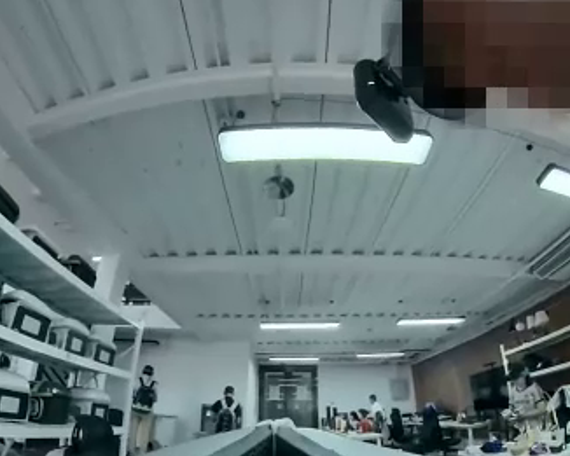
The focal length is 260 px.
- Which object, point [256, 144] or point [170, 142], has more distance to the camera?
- Point [170, 142] is further.
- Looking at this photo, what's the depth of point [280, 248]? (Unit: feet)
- Depth: 9.6 ft.
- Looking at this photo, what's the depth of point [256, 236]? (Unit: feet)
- That's 9.3 ft.
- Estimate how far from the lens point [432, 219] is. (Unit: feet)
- Close to 8.5 ft.
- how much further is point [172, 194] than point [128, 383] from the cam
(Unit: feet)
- Roughly 2.3 ft.
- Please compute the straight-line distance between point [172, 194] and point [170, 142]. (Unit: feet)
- That's roughly 1.8 ft.
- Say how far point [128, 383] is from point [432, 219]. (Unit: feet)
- About 10.5 ft.
